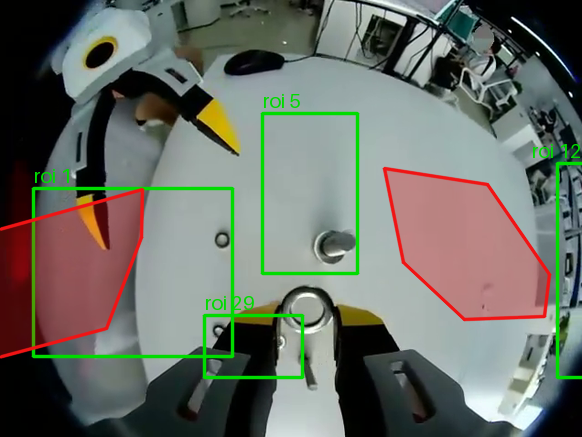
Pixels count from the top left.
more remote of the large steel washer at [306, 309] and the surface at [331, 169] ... The surface at [331, 169].
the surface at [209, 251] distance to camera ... 8 inches.
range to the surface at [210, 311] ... 8 inches.
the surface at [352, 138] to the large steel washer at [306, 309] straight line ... 9 inches.
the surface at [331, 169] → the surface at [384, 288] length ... 6 inches.
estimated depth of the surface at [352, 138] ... 10 inches.
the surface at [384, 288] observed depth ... 8 inches.
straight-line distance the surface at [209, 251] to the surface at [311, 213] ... 5 inches.
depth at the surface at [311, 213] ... 9 inches.
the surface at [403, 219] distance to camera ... 9 inches.
